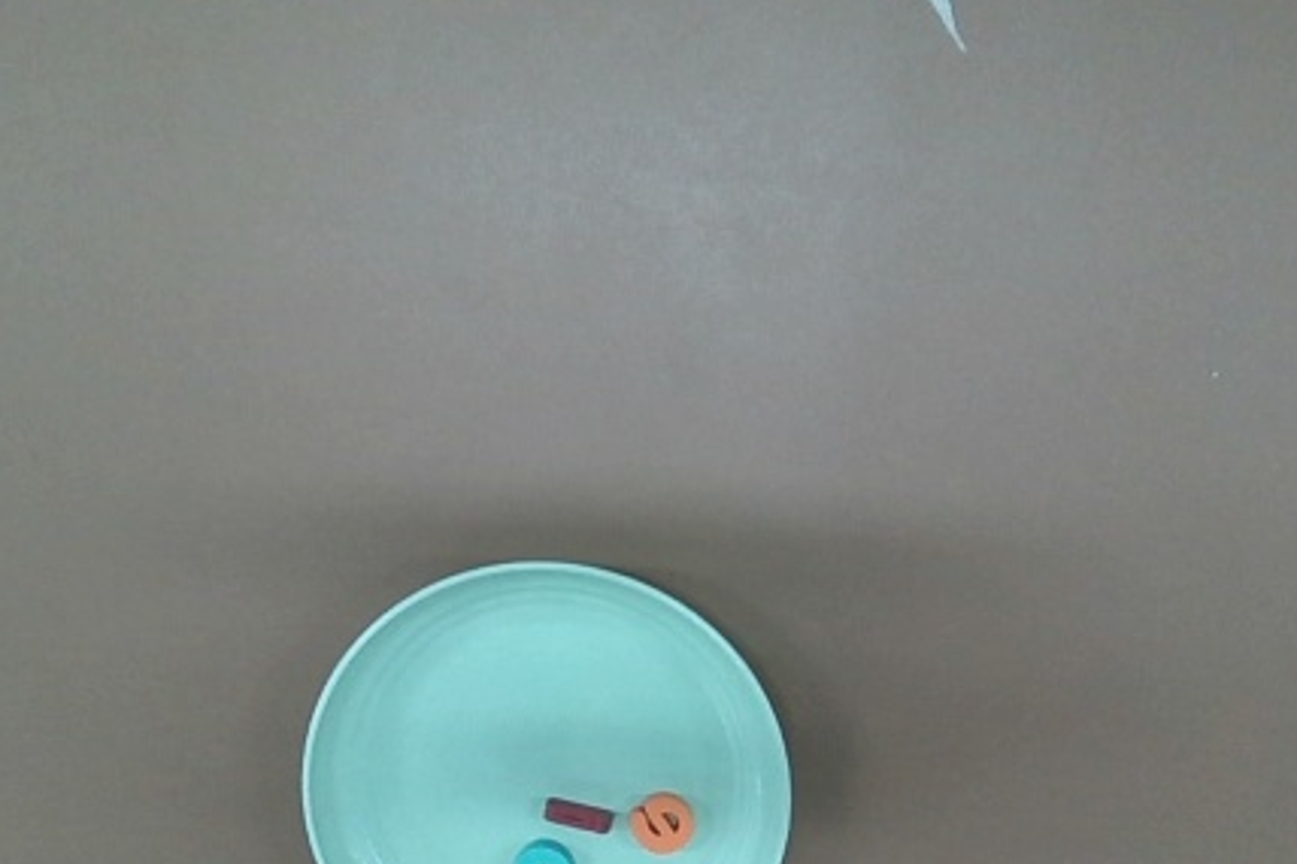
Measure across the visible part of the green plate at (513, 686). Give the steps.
True size ~ 19.7 cm
Edges: (304, 792), (789, 792)
Apparent size = 789 - 304 = 485 px
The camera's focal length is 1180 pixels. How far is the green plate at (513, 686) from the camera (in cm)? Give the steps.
Distance from the camera = focal length * true size / apparent size = 1180 * 19.7 / 485 = 47.9 cm
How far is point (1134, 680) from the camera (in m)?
0.483
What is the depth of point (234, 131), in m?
0.450
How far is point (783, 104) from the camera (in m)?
0.441
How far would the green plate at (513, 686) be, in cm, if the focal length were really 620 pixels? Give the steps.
Distance from the camera = focal length * true size / apparent size = 620 * 19.7 / 485 = 25.2 cm
